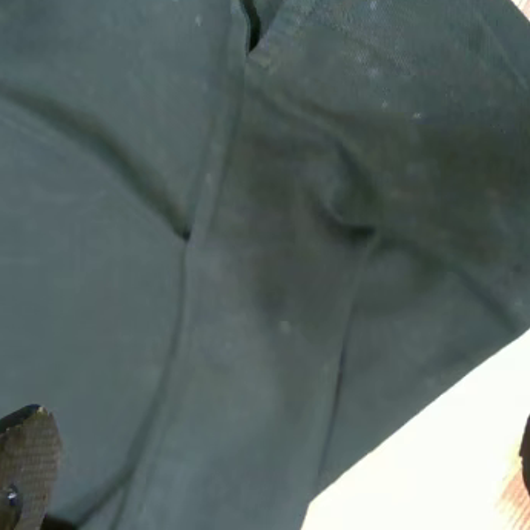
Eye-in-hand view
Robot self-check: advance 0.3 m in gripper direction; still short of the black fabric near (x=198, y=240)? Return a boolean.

False

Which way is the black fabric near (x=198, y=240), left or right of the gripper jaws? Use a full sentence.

With the gripper as reference, the black fabric near (x=198, y=240) sits to the left.

